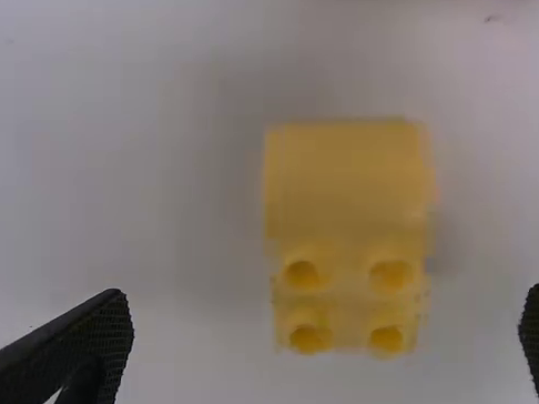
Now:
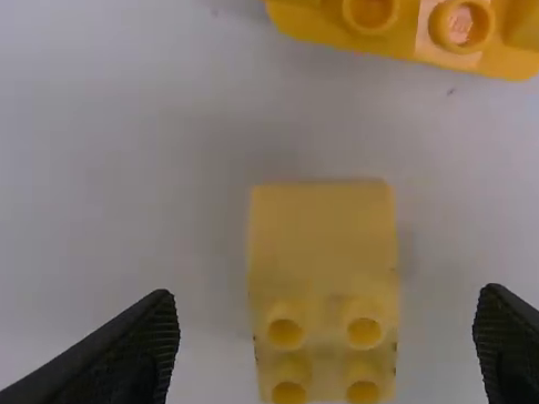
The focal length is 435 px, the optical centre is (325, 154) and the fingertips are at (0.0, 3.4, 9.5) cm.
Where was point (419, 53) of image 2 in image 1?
out of view
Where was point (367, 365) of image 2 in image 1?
[390, 311]
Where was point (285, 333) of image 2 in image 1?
[304, 276]
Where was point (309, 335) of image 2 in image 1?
[330, 279]
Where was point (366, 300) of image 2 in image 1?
[390, 245]
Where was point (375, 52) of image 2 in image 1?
out of view
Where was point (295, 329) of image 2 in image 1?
[314, 273]
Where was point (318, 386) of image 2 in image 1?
[339, 332]
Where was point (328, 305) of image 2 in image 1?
[349, 250]
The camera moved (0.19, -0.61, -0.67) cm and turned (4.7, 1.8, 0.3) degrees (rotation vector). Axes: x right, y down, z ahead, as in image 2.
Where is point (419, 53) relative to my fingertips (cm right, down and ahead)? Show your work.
In image 1: out of view, so can't triangulate
Estimated depth ≈ 7.7 cm
Right of the camera = (x − centre x) × depth ÷ focal length = (419 − 325) × 7.7 ÷ 435 = 1.7 cm
Down from the camera = (y − centre y) × depth ÷ focal length = (53 − 154) × 7.7 ÷ 435 = -1.8 cm
From the fingertips = (right, down, depth) − fingertips = (1.7, -1.8, 7.7) − (0.0, 3.4, 9.5) = (1.7, -5.2, -1.8) cm
Between the fingers? no
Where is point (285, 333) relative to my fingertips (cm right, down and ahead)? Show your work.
In image 1: (304, 276)
Lens distortion: small
Corrected for the turn = (304, 276) rotated by (-4.7, -1.8, -0.3) degrees = (290, 316)
Parallax in y = 316 − 333 = -17 px
Pixels from centre = 316 − 154 = 162 px
Depth = (focal length × move down − pixels from centre × move ahead) ÷ parallax = (435 × (-0.61) − 162 × (-0.67)) ÷ (-17) = (-265.35 − (-108.54)) ÷ (-17) = -156.81 ÷ (-17) = 9.2 cm
Right of the camera = (x − centre x) × depth ÷ focal length = (285 − 325) × 9.2 ÷ 435 = -0.8 cm
Down from the camera = (y − centre y) × depth ÷ focal length = (333 − 154) × 9.2 ÷ 435 = 3.8 cm
From the fingertips = (right, down, depth) − fingertips = (-0.8, 3.8, 9.2) − (0.0, 3.4, 9.5) = (-0.8, 0.4, -0.3) cm
Between the fingers? yes
